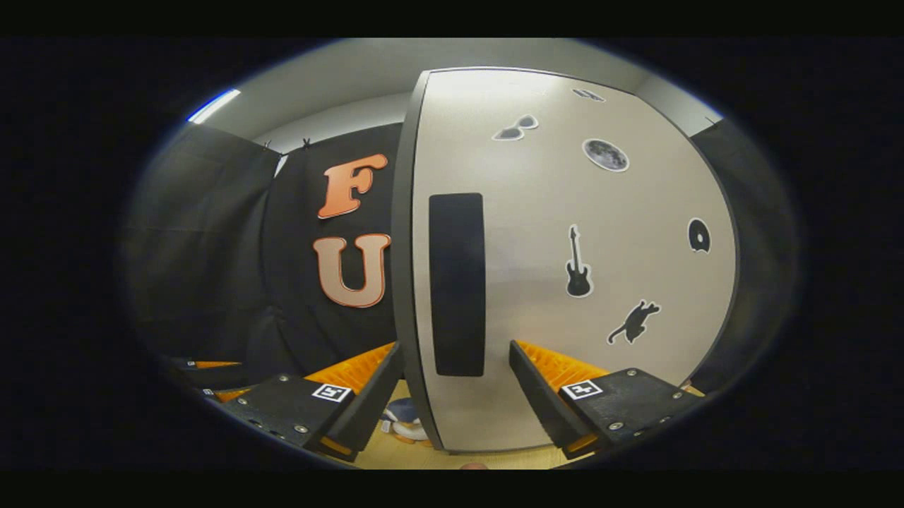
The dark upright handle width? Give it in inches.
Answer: approximately 1.3 inches
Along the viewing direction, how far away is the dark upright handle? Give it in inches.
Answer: approximately 5.4 inches
